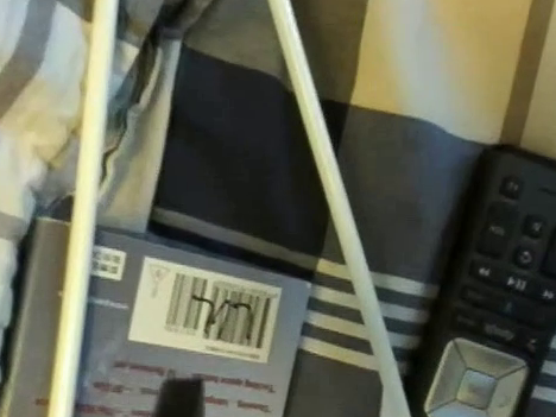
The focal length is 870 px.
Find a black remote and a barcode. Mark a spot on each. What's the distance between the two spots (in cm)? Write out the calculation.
Black remote: pixel (506, 283), depth ≈ 33.2 cm
Barcode: pixel (216, 330), depth ≈ 30.9 cm
Gap in the image plane ≈ 11.1 cm
Depth gap = 33.2 − 30.9 = 2.3 cm
Total distance = √(gap in the image plane² + depth gap²) = √(11.1² + 2.3²) = 11.3 cm
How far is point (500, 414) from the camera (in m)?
0.335
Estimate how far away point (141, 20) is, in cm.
28.3
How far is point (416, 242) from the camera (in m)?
0.338
